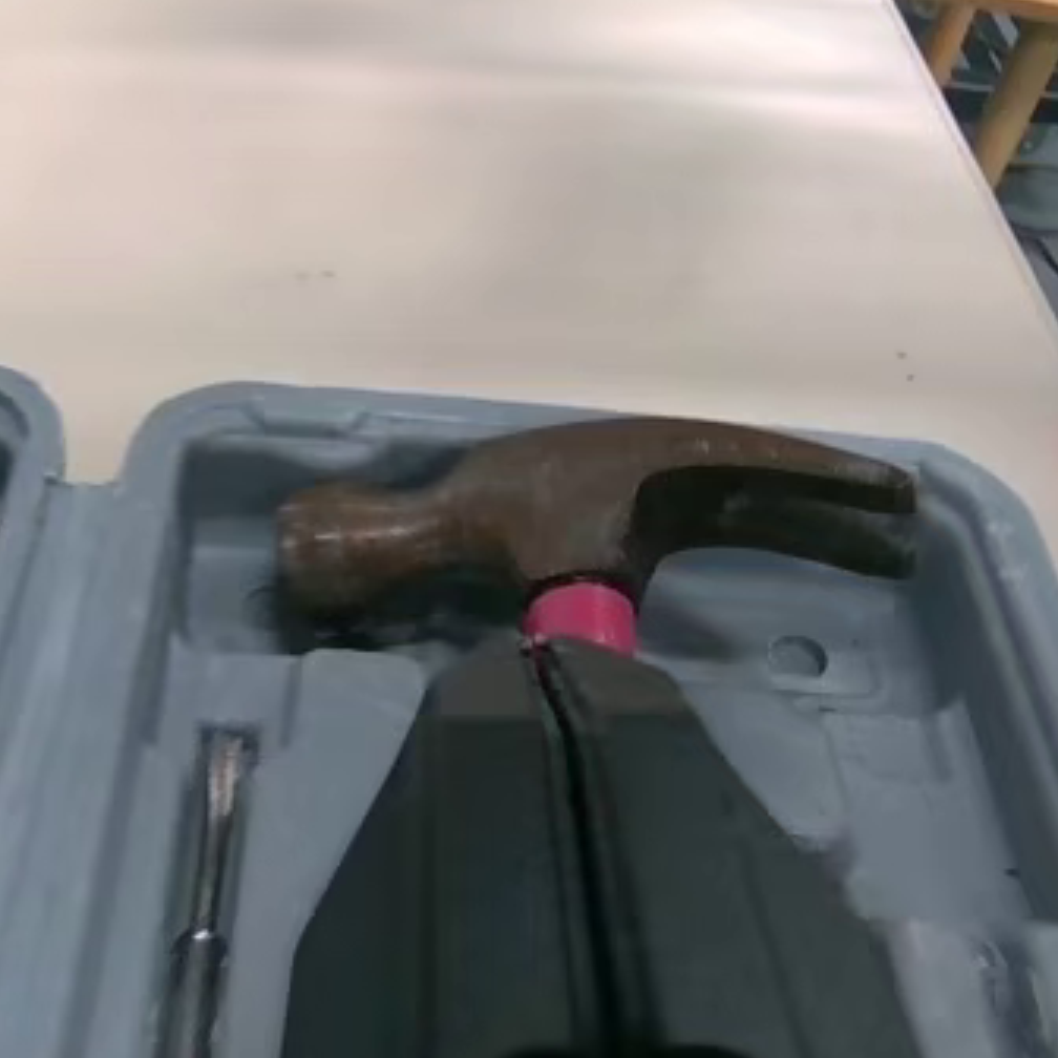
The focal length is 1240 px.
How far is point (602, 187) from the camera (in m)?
0.242
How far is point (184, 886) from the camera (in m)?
0.128
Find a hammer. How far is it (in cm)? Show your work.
Pixel: (574, 514)
Endpoints: (278, 535), (905, 535)
Span in the image = 905 - 278 = 627 px
Physical span ~ 7.9 cm
Depth = focal length * physical span / span in the image = 1240 * 7.9 / 627 = 15.6 cm
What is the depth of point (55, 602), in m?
0.145
